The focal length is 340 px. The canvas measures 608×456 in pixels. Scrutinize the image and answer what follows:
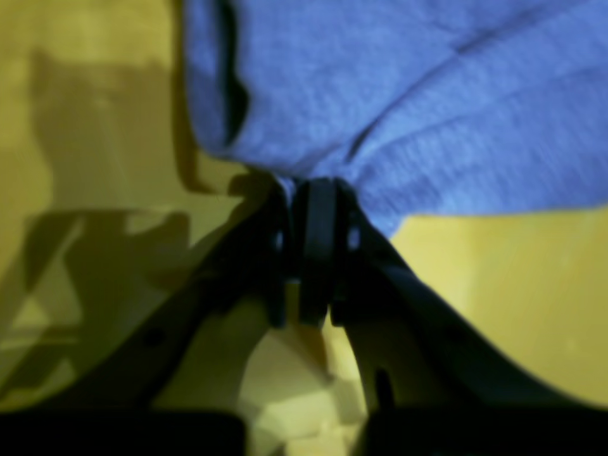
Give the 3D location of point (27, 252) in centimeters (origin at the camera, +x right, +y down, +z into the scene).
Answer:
(-8.7, 0.8, 10.7)

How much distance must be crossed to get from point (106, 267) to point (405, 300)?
9.4 centimetres

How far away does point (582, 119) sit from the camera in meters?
0.145

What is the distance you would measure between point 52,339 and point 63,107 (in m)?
0.074

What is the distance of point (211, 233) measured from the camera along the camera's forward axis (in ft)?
0.388

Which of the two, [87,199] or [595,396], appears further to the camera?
[595,396]

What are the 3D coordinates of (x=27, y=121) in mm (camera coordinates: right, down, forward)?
(-85, -33, 105)

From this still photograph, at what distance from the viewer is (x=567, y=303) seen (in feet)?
0.514

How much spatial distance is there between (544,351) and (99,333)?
183mm

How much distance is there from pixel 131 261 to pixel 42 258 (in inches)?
1.04

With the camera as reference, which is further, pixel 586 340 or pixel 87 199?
pixel 586 340

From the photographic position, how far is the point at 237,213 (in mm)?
120

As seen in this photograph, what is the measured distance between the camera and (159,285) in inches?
4.54

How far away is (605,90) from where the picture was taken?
0.146 m

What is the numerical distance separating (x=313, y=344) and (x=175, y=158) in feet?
0.270

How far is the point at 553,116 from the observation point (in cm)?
14.1

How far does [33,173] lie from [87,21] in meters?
0.050

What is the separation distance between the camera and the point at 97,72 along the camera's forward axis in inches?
4.25

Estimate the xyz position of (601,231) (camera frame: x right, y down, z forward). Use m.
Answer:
(0.138, 0.002, 0.158)

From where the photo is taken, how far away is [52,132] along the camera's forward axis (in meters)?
0.106

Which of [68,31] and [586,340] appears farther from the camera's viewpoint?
[586,340]
